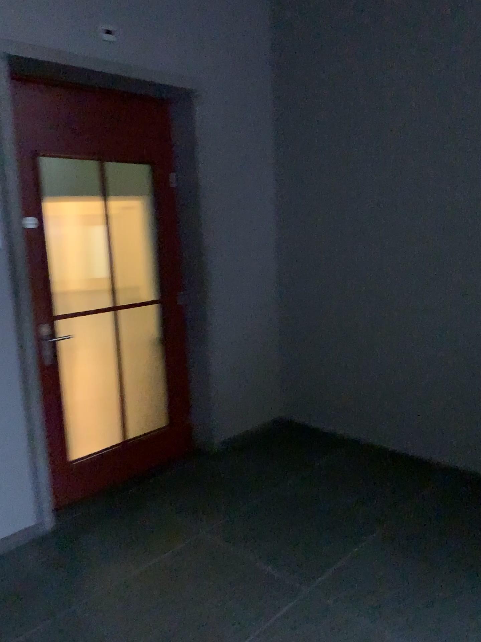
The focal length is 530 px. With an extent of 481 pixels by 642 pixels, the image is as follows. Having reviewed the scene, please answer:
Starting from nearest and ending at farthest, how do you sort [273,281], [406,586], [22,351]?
[406,586] < [22,351] < [273,281]

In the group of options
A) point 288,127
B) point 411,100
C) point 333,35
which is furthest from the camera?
point 288,127

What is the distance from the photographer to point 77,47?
9.03 ft

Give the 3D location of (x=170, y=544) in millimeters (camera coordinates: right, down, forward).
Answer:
(-345, 1149, 2662)

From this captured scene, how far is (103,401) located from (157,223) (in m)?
1.18

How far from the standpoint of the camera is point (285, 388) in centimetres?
412

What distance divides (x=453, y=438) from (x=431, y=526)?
641 mm

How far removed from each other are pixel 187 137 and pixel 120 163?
0.49m

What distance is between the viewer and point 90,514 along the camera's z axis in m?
2.96

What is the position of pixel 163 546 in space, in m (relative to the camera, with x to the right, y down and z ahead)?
(-0.38, 1.15, 2.64)

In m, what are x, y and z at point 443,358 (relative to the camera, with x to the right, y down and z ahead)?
(1.20, 0.26, 3.15)

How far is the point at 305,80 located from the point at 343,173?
0.69m

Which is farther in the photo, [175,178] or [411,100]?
[175,178]

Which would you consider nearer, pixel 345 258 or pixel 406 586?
pixel 406 586

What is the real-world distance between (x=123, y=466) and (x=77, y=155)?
1904 millimetres

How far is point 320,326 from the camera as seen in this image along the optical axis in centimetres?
378

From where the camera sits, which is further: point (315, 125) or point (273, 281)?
point (273, 281)

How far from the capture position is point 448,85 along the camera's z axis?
293 centimetres

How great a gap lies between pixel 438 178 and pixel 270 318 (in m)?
1.59

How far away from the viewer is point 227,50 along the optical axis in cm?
354

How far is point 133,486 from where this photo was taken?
3.28 m

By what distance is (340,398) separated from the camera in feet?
12.3

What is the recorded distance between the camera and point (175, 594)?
230cm
